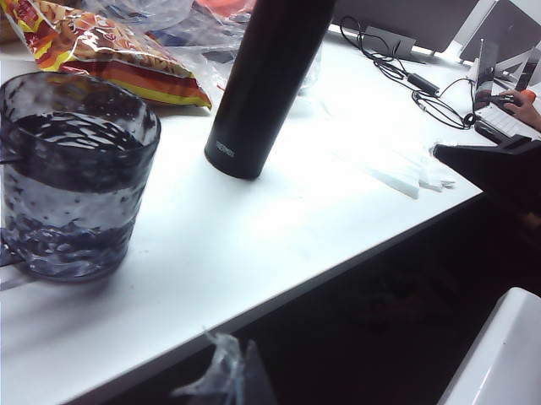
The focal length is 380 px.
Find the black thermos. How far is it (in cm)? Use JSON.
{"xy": [270, 76], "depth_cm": 32.5}
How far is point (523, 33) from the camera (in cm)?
158.2
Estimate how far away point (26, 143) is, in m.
0.168
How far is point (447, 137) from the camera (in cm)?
82.4
